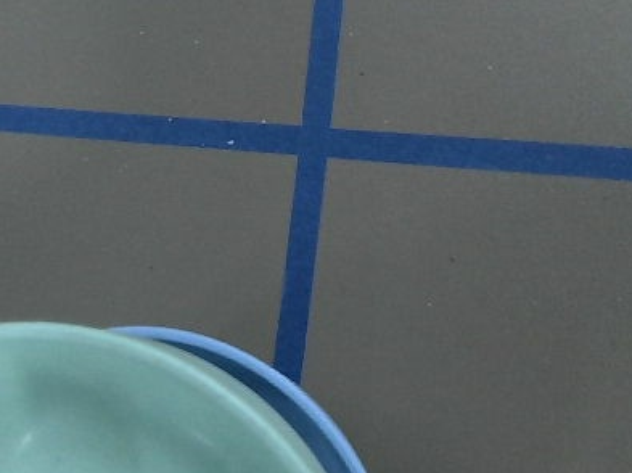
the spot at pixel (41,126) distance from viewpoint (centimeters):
26.0
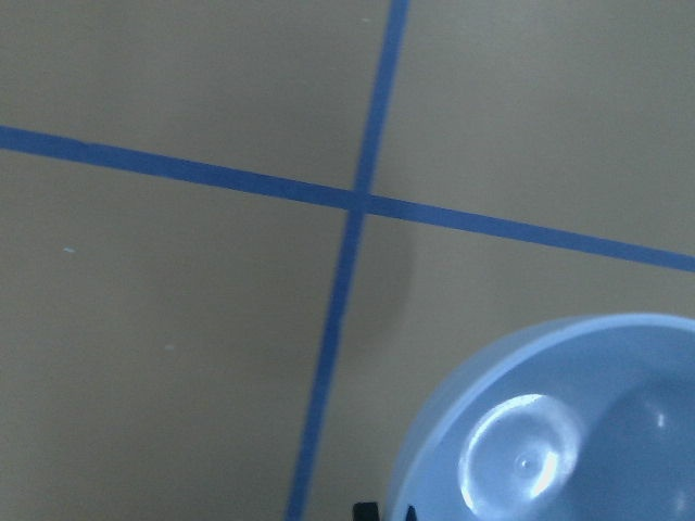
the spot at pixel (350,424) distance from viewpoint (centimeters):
27.1
